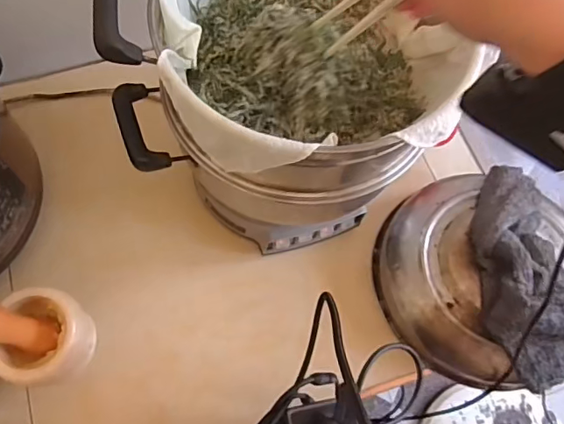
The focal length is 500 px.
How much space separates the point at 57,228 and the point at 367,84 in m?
0.449

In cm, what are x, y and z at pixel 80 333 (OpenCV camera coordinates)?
(-21.9, 13.1, 52.8)

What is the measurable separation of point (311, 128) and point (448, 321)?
0.948ft

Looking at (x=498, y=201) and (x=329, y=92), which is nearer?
(x=329, y=92)

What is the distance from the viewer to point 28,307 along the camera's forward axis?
0.555 meters

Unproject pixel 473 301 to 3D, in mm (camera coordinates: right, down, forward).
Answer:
(221, 104, 610)

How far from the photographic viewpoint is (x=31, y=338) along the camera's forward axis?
521mm

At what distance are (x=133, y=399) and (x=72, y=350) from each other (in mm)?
123

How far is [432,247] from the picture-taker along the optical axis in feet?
2.067

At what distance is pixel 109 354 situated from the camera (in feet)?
1.993

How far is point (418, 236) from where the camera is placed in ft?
2.096

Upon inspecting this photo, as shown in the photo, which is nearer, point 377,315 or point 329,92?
point 329,92

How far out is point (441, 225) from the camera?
640mm

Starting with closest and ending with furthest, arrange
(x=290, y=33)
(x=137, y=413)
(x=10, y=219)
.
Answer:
(x=290, y=33), (x=10, y=219), (x=137, y=413)

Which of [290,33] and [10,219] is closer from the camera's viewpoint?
[290,33]

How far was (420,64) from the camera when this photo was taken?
523 millimetres

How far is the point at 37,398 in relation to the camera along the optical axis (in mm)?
579

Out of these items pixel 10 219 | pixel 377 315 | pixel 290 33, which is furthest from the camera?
pixel 377 315

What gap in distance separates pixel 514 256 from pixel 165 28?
0.445m

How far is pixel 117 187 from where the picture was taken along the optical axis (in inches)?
27.30

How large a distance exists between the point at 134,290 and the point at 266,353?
19.2 centimetres

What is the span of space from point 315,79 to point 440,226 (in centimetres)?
28.2

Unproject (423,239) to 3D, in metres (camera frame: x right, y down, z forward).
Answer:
(0.172, 0.033, 0.635)
